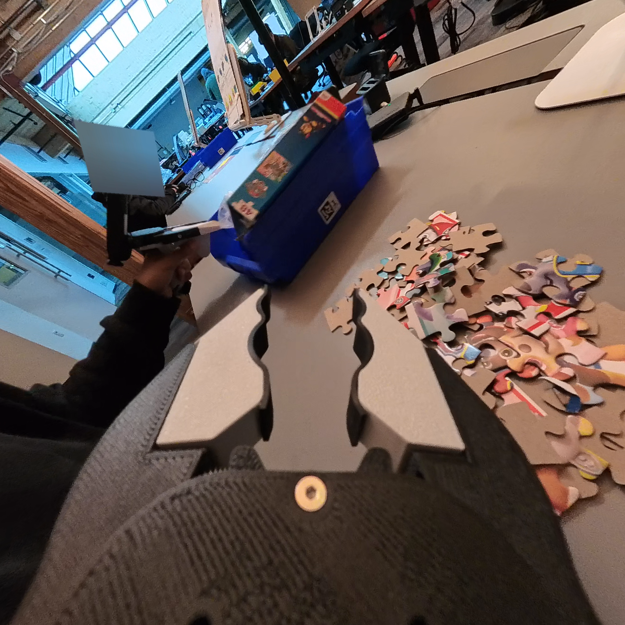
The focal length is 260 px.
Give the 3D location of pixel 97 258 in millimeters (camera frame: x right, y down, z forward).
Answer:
(-1308, -325, 1593)

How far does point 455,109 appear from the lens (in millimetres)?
414

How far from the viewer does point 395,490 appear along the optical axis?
0.050 m

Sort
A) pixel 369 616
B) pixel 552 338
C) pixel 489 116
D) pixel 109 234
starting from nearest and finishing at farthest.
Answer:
pixel 369 616 → pixel 552 338 → pixel 489 116 → pixel 109 234

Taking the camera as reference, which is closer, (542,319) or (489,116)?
(542,319)

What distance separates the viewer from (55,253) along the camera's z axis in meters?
4.370

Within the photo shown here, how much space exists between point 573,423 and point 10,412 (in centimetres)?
51.1

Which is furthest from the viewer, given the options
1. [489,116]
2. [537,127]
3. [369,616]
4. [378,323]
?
[489,116]

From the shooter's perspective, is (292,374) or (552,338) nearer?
(552,338)

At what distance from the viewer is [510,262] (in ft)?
0.725

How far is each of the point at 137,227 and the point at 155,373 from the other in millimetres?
1686

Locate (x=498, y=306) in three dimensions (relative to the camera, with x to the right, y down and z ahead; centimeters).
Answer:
(13.7, -0.4, 19.3)

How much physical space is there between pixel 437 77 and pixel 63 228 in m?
1.887

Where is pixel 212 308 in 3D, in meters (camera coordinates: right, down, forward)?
(-0.196, -0.009, 0.514)

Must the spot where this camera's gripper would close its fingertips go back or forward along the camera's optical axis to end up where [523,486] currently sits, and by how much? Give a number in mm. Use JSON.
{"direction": "back", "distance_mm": 98}

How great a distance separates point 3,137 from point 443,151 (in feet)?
26.518

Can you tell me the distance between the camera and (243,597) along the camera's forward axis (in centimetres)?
3.8

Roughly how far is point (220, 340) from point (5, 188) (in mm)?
2020

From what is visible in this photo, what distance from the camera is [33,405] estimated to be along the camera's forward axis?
1.146 feet

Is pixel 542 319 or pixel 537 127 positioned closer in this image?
pixel 542 319

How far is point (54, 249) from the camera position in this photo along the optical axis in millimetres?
4405

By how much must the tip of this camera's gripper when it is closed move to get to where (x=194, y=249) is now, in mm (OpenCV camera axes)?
(-208, -96, 309)

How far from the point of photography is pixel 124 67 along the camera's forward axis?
4.899 meters

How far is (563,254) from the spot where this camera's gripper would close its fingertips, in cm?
20.0

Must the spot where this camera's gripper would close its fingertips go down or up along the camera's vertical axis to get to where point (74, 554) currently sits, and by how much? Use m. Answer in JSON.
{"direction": "down", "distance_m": 0.056}

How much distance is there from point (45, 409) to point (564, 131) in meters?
0.708

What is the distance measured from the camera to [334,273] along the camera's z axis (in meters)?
0.352
